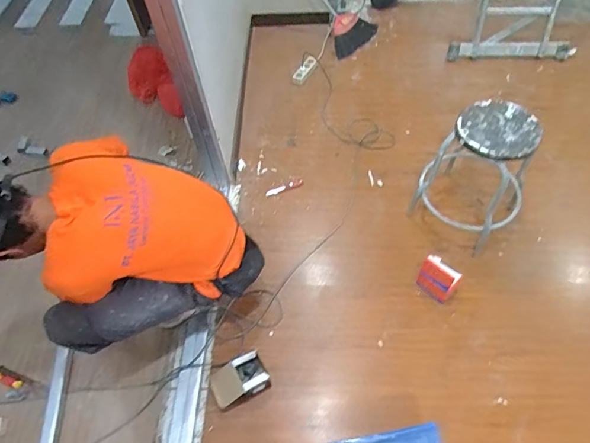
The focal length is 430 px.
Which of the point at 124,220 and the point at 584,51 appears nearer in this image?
the point at 124,220

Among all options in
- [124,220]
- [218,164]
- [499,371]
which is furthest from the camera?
[218,164]

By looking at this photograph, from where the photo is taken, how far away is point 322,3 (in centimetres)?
248.1

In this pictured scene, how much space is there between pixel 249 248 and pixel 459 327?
79.3 cm

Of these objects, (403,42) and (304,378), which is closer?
(304,378)

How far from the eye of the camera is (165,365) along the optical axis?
1.488 m

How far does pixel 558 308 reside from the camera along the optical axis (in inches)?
60.28

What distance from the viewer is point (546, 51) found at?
87.86 inches

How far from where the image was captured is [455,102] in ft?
6.790

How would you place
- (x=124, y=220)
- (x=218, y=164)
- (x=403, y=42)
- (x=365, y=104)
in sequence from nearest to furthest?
(x=124, y=220) → (x=218, y=164) → (x=365, y=104) → (x=403, y=42)

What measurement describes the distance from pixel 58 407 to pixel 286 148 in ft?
4.537

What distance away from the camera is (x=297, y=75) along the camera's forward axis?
7.577 feet

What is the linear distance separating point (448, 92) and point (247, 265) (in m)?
1.419

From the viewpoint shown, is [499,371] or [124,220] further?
[499,371]

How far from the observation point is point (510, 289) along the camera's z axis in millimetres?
1587

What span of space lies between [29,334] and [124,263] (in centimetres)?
76.1

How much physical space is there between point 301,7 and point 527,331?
2.097 m

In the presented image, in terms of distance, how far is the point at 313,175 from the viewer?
1.945 metres

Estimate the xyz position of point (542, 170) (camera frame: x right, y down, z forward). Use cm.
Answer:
(105.5, -21.6, 182.9)

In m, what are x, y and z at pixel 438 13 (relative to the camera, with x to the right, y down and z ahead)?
(0.846, -1.228, 2.535)

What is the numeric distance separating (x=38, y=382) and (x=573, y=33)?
2980 mm

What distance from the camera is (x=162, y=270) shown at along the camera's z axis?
1.215m

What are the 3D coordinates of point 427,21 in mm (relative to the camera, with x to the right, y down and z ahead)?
(781, -1174, 2519)
